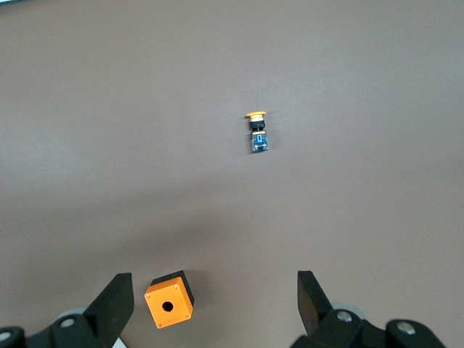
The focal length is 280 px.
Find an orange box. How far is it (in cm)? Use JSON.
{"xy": [170, 299], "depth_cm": 54.9}
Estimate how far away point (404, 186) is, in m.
0.588
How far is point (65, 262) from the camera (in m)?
0.600
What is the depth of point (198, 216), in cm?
59.2
